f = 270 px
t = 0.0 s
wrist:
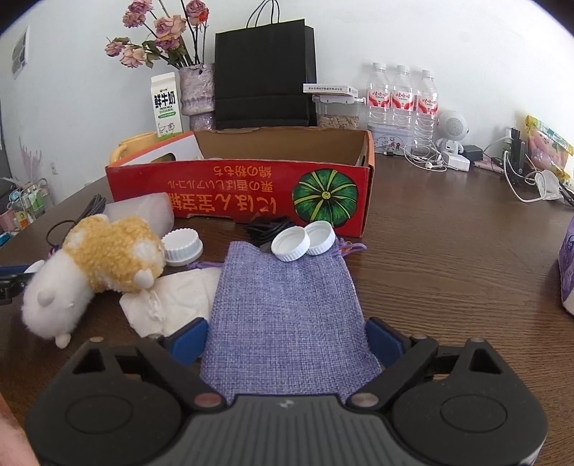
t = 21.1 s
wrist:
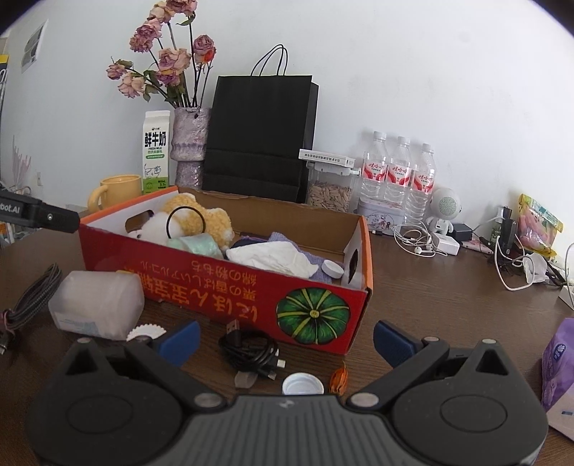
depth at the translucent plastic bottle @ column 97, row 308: 0.18 m.
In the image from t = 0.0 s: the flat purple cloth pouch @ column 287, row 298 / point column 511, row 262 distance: 0.24 m.
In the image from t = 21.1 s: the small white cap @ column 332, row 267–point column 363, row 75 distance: 0.54 m.
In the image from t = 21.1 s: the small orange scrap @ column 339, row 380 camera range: 0.19 m.
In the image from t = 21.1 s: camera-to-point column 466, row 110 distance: 0.50 m.
